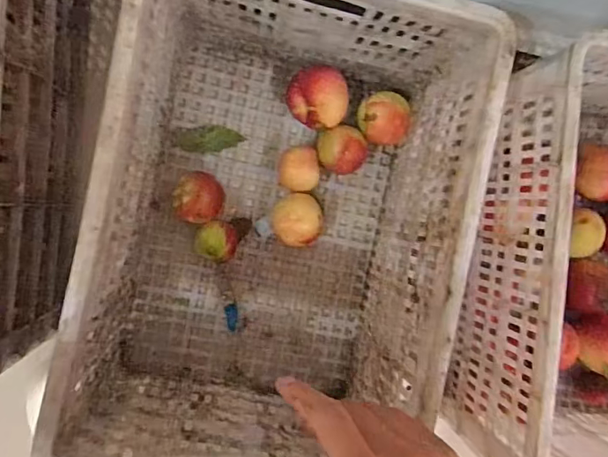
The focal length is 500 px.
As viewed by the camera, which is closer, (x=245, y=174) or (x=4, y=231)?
(x=4, y=231)

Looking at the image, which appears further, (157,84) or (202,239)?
(202,239)

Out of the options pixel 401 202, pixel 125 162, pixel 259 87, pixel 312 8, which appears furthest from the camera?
pixel 259 87

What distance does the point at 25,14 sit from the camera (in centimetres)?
46.0

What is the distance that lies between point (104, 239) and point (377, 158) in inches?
15.87

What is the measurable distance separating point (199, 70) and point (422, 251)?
1.239 ft

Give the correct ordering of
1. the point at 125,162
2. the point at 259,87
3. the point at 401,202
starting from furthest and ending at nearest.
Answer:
the point at 259,87 > the point at 401,202 > the point at 125,162

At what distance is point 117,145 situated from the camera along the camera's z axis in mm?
408

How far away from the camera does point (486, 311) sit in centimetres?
60.5

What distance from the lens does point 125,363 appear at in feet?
2.125

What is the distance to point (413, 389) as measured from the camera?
0.471 meters

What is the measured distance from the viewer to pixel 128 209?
1.573 feet

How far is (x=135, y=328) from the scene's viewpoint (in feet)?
2.144

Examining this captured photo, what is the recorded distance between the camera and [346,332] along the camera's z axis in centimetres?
69.3

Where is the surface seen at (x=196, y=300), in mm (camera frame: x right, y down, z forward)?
(-147, 98, 673)

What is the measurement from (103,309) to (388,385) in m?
0.305

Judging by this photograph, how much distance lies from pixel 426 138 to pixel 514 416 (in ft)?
1.054

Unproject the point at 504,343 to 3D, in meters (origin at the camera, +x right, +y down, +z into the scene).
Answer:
(0.227, 0.130, 0.561)

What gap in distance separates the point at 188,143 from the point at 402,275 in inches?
12.82

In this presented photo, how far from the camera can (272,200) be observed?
26.83 inches

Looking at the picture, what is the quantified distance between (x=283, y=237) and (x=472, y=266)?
9.90 inches

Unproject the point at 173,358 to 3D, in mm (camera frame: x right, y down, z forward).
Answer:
(-176, 174, 665)

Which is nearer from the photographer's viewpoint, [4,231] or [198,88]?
[4,231]
